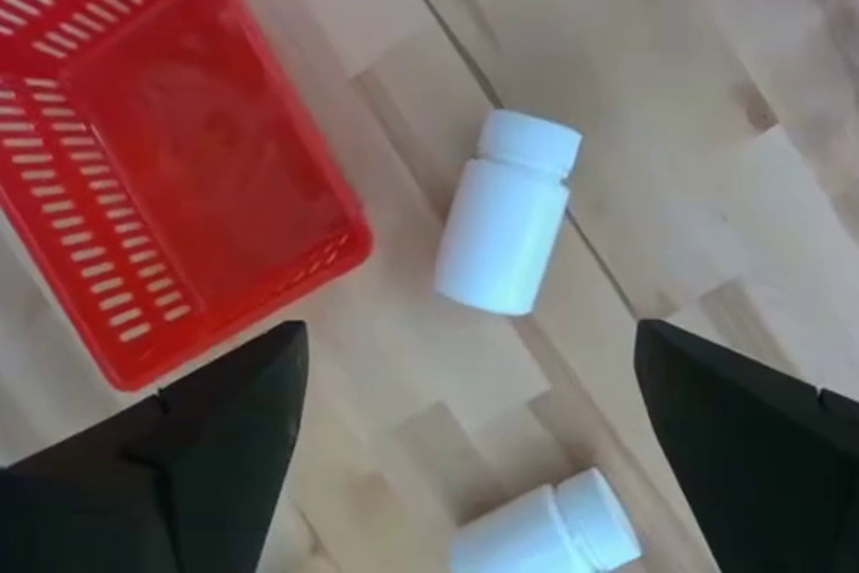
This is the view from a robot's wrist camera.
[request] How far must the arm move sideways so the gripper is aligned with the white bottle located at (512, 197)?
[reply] Right by 1.7 centimeters.
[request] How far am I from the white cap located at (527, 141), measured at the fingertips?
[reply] 10.6 centimeters.
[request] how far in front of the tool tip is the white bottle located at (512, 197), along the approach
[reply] 9.7 centimeters.
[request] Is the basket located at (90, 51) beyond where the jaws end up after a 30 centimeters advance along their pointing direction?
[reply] No.
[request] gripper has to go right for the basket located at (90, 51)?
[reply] No.
